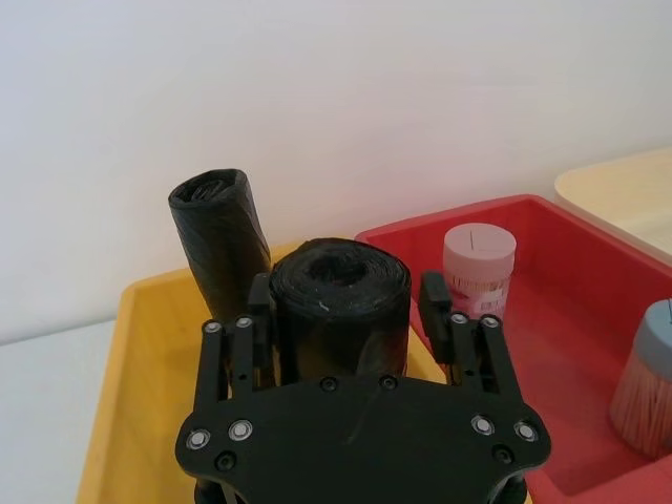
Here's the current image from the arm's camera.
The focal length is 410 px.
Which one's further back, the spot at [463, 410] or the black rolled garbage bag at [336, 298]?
the black rolled garbage bag at [336, 298]
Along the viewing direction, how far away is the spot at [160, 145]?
312 millimeters
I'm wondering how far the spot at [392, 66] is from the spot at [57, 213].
293 millimeters
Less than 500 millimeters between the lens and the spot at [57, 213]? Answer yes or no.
yes
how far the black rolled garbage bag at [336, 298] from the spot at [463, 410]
60 millimeters
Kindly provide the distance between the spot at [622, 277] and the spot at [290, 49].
315 millimeters
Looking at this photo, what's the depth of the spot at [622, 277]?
326 millimeters
